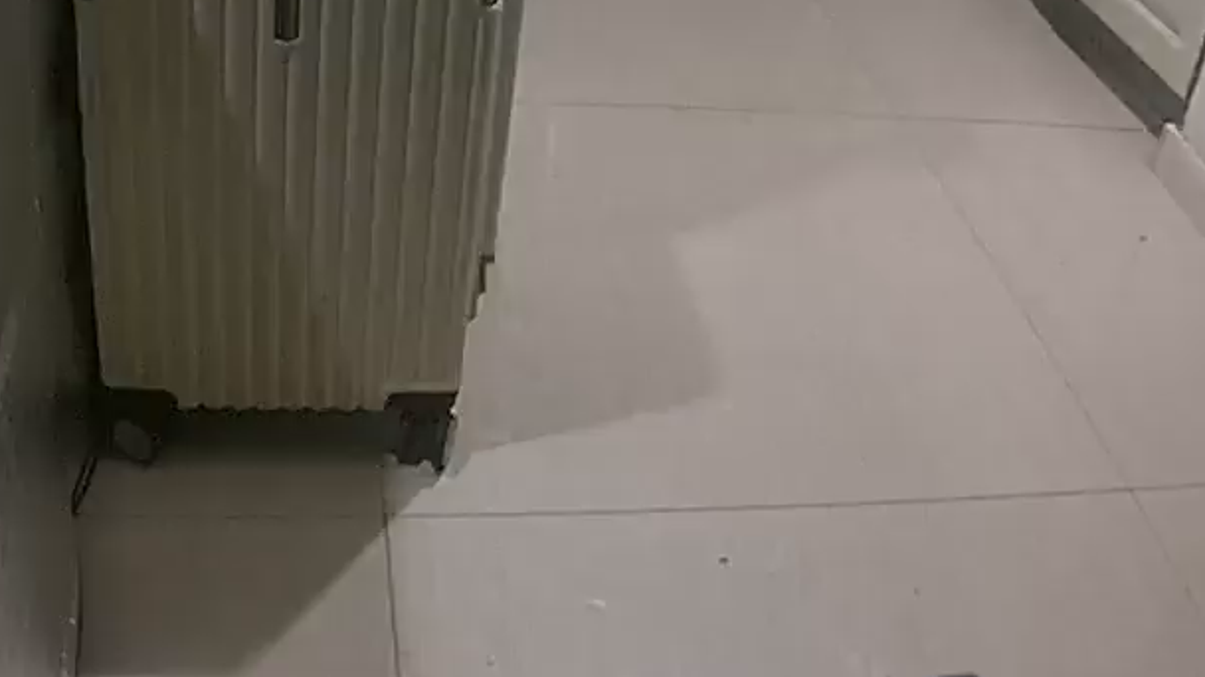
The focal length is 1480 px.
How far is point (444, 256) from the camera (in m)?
1.30
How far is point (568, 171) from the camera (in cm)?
189.3
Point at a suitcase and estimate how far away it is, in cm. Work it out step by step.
Pixel: (289, 10)
Endpoints: (84, 144), (498, 154)
Span in pixels = sqrt((498 - 84)**2 + (154 - 144)**2) = 414 px
Physical span ~ 34.9 cm
Depth = focal length * physical span / span in pixels = 1480 * 34.9 / 414 = 124.8 cm
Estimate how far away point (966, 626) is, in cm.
130.5
